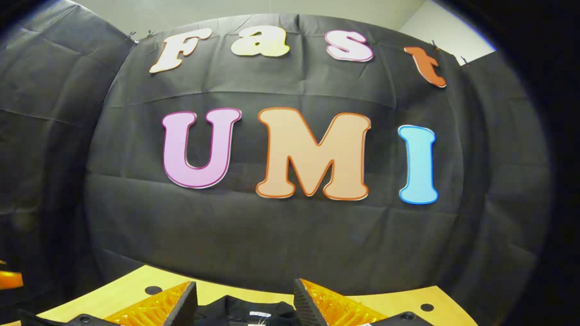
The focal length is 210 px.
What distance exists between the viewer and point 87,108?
2.242 feet

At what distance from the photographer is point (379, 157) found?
0.669 meters

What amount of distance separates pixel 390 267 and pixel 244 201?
0.574 m

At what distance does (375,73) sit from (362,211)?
0.612 meters

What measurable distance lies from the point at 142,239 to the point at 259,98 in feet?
2.456

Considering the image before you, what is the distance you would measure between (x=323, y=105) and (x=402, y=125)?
30.2 cm

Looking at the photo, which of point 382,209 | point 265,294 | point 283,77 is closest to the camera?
point 265,294

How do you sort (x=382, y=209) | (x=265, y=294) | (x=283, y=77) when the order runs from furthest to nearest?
(x=283, y=77) > (x=382, y=209) > (x=265, y=294)

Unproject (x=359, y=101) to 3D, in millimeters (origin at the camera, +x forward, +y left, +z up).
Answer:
(713, -259, 262)

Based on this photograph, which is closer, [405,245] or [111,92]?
[405,245]

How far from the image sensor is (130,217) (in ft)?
2.063

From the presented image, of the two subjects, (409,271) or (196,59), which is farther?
(196,59)

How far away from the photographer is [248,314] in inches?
15.08

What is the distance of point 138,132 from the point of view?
707 millimetres

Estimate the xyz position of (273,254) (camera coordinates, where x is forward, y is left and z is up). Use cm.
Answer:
(60.7, 4.3, -32.1)

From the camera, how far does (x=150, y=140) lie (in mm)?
696

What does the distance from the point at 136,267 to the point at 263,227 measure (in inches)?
23.05

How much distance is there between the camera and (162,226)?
622mm

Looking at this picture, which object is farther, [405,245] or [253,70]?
[253,70]

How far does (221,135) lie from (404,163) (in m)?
0.634

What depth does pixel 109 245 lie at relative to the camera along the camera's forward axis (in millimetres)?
603

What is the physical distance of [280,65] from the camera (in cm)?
74.9

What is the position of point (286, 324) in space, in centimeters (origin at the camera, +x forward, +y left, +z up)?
(33.9, -1.6, -39.7)
